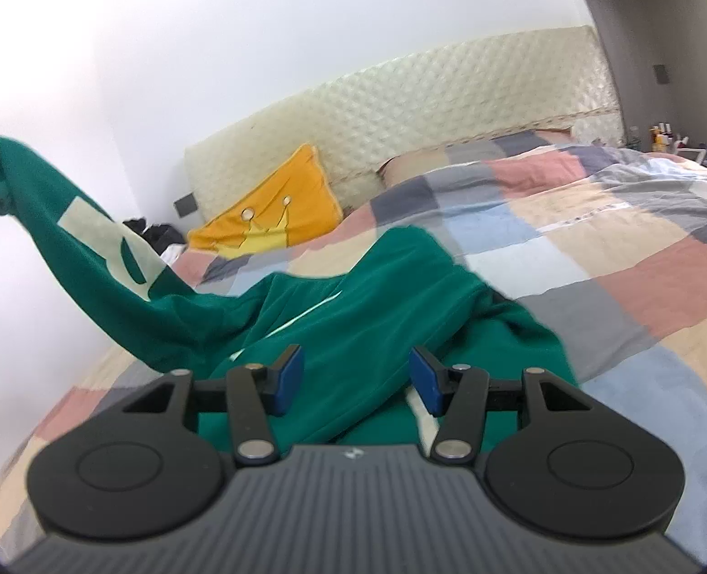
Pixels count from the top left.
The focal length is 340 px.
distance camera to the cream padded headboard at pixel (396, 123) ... 42.0 in
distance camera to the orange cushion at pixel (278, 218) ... 42.4 in
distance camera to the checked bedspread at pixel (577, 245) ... 18.7 in
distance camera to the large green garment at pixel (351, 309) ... 15.6 in
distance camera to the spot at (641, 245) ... 15.4 in
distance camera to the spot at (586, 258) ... 17.1 in
